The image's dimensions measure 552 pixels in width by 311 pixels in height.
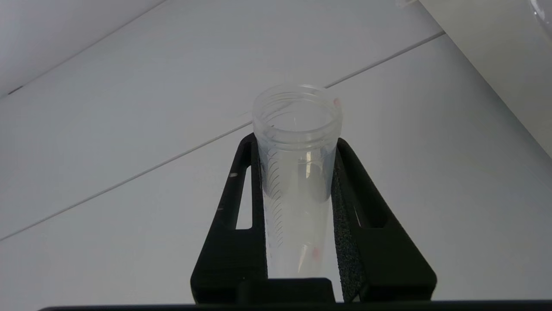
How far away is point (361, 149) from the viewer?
35.3cm

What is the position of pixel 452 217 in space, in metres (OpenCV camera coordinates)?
(0.193, 0.068, 0.296)

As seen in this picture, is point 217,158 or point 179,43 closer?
point 217,158

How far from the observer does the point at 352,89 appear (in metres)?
0.384

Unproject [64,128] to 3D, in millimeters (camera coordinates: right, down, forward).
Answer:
(-441, -53, 582)

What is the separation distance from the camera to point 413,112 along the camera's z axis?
1.136ft

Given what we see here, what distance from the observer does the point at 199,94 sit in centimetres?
47.8

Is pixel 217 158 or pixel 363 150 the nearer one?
pixel 363 150

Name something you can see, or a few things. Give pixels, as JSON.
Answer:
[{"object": "tube", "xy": [297, 172]}]

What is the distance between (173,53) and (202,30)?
71 millimetres

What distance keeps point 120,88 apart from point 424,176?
559mm

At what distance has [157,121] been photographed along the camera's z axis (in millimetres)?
496

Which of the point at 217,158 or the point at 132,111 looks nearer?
the point at 217,158

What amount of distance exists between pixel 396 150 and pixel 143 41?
532mm

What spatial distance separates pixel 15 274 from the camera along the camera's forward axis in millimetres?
509

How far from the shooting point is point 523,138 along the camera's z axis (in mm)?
299

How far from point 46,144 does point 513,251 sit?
79.5 cm

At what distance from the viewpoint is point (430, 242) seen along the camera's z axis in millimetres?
296
